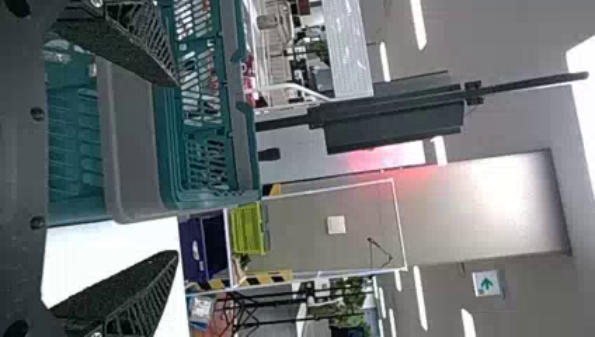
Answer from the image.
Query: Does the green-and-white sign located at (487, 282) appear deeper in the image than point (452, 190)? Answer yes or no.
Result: yes
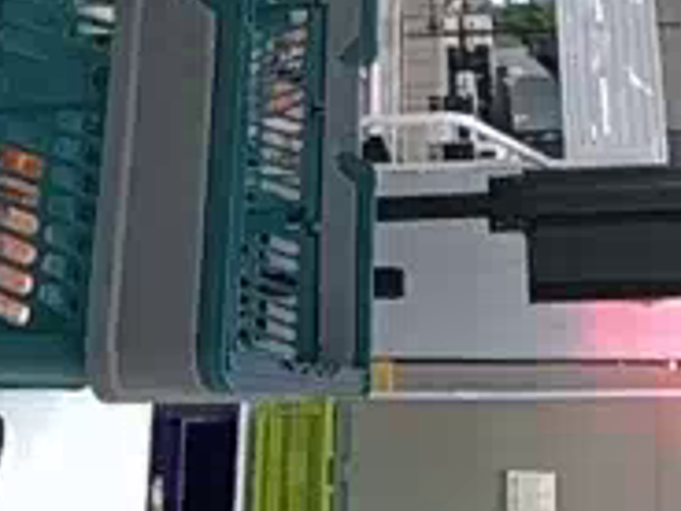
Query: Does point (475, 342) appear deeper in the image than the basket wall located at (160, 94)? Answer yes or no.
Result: yes
